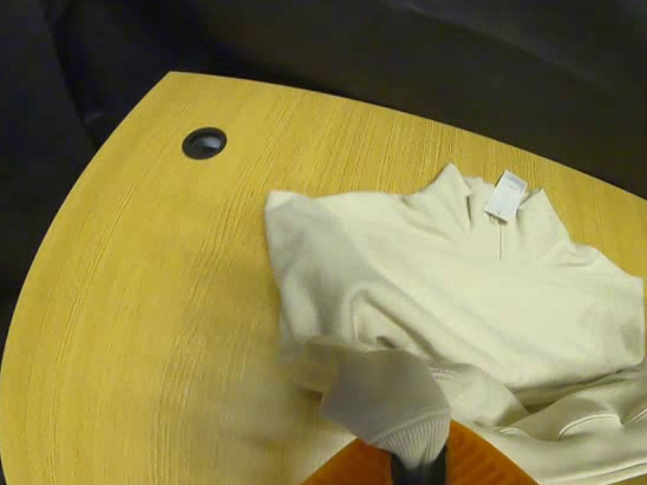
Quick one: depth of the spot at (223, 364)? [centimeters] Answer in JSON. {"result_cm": 30.1}
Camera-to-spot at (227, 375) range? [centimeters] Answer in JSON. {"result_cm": 29.6}
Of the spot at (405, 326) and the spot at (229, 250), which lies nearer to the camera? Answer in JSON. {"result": "spot at (405, 326)"}
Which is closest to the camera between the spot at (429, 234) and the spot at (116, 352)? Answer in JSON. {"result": "spot at (116, 352)"}
